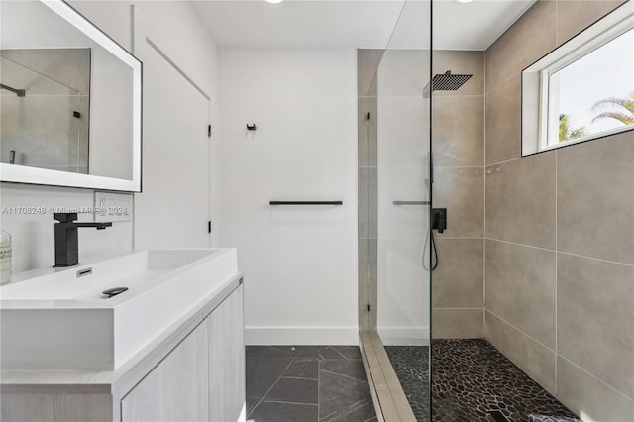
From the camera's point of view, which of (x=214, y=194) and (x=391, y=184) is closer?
(x=391, y=184)

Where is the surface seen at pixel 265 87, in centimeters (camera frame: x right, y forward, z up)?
(-42, 243, 103)

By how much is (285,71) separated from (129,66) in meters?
1.42

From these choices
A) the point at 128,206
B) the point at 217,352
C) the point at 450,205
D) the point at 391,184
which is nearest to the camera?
the point at 217,352

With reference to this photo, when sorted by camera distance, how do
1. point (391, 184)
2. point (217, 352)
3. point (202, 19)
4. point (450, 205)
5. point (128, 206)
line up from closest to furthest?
point (217, 352) → point (128, 206) → point (391, 184) → point (202, 19) → point (450, 205)

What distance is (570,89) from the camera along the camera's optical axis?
1.79 meters

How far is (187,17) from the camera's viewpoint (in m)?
1.86

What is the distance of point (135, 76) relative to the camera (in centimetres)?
127

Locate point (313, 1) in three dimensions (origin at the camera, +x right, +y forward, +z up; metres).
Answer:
(-0.02, 1.89, 1.36)

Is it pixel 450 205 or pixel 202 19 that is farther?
pixel 450 205

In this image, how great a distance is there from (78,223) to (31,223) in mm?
114

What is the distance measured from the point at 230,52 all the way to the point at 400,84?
63.5 inches

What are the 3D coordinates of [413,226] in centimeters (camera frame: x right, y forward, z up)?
(42, 128, -7)

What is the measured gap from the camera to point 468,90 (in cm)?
240

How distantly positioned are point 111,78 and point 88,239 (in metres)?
0.62

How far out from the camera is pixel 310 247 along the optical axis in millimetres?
2461

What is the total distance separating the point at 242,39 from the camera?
2295mm

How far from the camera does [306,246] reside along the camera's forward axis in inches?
96.9

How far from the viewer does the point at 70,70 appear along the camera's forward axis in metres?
0.95

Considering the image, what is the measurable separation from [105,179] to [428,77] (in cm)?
128

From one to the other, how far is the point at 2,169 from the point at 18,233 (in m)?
0.19

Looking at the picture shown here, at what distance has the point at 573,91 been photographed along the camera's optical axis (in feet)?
5.80

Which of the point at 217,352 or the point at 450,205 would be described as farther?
the point at 450,205
